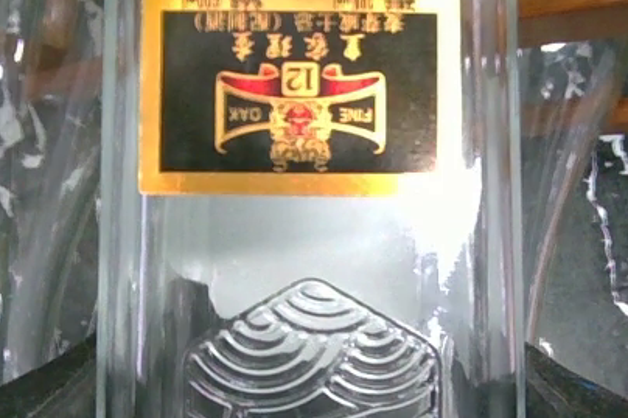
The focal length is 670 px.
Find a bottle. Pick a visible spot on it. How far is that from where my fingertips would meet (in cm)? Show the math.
Where the fingertips would meet: at (312, 330), depth ≈ 14.9 cm
Bottle: at (310, 289), depth ≈ 9.6 cm
Ahead = object depth - fingertip depth = 9.6 - 14.9 = -5.3 cm
Right of the fingertips ≈ 0.0 cm
Down from the fingertips ≈ -1.2 cm
Distance = √(ahead² + right² + down²) = √((-5.3)² + 0.0² + (-1.2)²) = 5.4 cm
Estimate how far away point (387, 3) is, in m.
0.096
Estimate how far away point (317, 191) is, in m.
0.096
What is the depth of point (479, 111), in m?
0.099
